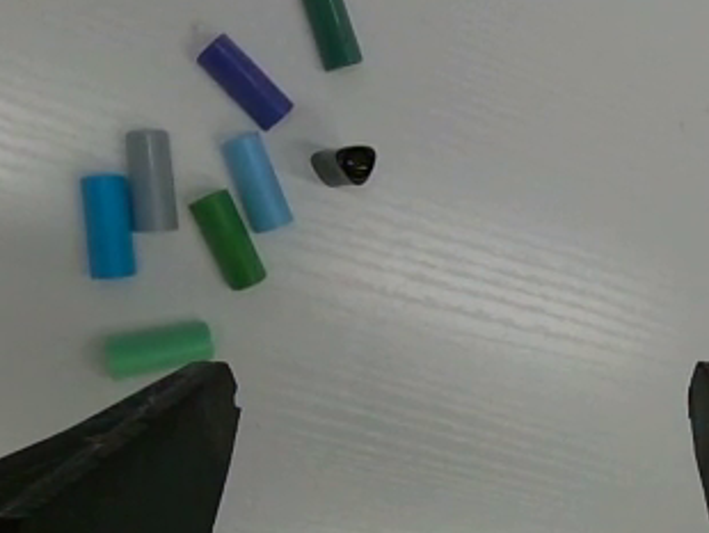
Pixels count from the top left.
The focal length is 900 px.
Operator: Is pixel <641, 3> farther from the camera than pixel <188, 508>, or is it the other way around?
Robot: Pixel <641, 3>.
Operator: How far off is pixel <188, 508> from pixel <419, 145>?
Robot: Roughly 19.1 centimetres.
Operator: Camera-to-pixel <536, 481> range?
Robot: Roughly 32.5 centimetres.
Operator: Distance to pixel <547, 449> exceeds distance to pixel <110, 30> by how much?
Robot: Roughly 5.1 centimetres.
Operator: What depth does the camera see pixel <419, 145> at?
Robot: Roughly 30.5 centimetres.
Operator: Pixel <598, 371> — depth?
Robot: Roughly 33.0 centimetres.
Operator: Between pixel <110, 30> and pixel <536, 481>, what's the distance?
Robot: Roughly 20.8 centimetres.
